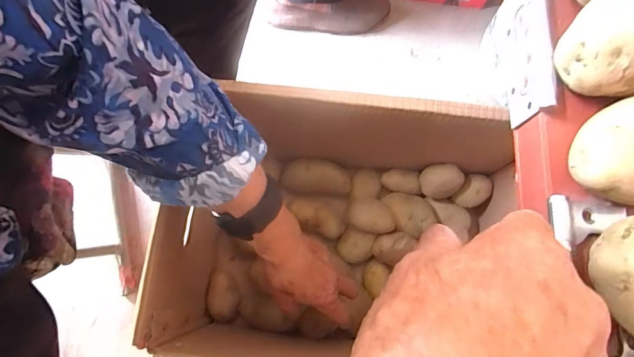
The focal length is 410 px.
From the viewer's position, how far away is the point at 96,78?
8.21 inches

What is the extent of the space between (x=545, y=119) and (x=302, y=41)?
553 millimetres

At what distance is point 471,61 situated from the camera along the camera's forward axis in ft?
2.26

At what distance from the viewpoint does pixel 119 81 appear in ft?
0.74

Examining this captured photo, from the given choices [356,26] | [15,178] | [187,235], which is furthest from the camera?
[356,26]

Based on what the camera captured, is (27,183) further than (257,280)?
No

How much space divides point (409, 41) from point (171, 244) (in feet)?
1.73

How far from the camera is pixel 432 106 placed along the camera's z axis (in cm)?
41.8

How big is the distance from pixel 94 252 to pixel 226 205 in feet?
1.23

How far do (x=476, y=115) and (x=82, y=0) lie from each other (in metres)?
0.36

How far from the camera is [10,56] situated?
0.588ft

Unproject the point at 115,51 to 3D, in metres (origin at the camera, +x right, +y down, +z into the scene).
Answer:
(-0.106, -0.067, 0.214)

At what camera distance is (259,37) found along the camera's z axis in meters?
0.72

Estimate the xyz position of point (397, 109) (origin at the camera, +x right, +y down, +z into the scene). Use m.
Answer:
(0.084, -0.072, 0.421)

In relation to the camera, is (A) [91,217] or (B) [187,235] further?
(A) [91,217]

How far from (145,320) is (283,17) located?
0.52 metres

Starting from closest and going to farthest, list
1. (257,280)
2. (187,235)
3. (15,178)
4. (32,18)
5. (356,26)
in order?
(32,18) < (15,178) < (187,235) < (257,280) < (356,26)

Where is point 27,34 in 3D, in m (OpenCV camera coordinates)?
(-0.126, -0.063, 0.176)

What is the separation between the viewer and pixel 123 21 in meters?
0.22

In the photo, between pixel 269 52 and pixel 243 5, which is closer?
pixel 243 5

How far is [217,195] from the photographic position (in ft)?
0.99

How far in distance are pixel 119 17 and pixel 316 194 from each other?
43.3 cm

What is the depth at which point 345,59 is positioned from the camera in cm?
73.8
